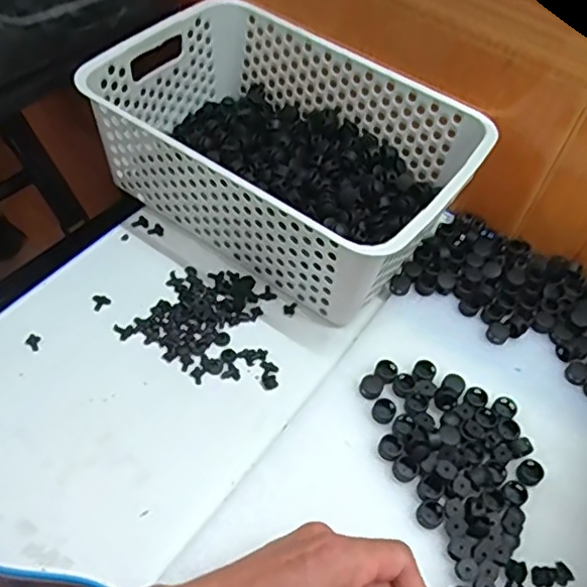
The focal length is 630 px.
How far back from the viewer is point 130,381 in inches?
18.78

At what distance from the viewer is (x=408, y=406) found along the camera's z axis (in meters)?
0.472

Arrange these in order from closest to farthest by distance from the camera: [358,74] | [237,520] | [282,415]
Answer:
[237,520] < [282,415] < [358,74]

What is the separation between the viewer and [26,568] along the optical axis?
15.24 inches

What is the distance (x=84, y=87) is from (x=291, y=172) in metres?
0.187

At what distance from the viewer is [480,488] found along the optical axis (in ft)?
1.418

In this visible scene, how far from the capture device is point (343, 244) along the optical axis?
0.443 metres

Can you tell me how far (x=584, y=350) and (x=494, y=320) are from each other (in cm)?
7.2

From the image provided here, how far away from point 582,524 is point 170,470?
0.923 ft

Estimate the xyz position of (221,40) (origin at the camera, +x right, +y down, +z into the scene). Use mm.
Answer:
(-73, -255, 640)

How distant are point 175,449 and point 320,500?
0.352 ft

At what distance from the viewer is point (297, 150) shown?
58.7 centimetres

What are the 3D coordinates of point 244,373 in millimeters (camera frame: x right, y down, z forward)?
(-38, 62, 492)

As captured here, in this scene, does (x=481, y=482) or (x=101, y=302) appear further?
(x=101, y=302)

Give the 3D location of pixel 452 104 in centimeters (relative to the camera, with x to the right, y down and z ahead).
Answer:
(13.6, -16.2, 54.9)

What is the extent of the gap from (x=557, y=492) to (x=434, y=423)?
0.094m

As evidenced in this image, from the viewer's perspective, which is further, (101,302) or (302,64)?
(302,64)

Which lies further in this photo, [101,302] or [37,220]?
[37,220]

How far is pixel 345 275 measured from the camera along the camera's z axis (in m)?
0.473

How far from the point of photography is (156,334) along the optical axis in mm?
504

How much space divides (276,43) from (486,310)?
323mm

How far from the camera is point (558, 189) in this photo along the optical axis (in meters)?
0.551

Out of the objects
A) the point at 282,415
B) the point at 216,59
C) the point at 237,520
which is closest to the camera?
the point at 237,520
